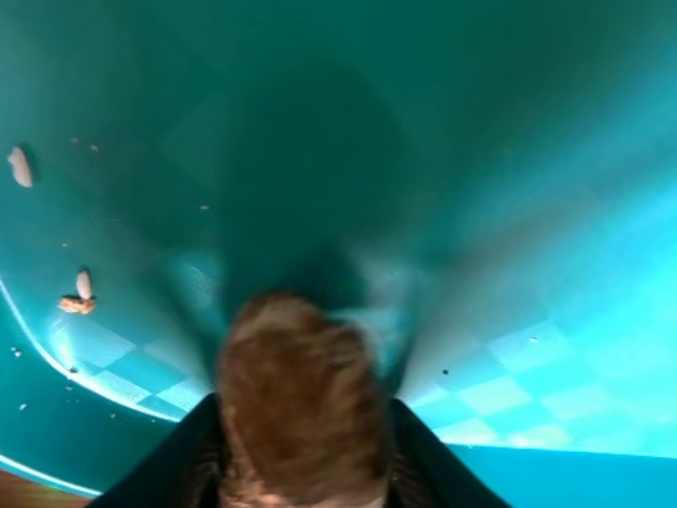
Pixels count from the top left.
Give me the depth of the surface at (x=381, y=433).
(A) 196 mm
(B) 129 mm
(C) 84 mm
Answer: C
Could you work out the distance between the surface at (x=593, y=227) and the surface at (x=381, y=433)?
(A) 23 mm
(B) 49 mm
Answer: B
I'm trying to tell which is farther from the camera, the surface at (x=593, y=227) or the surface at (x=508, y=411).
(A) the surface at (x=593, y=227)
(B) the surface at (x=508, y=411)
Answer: B
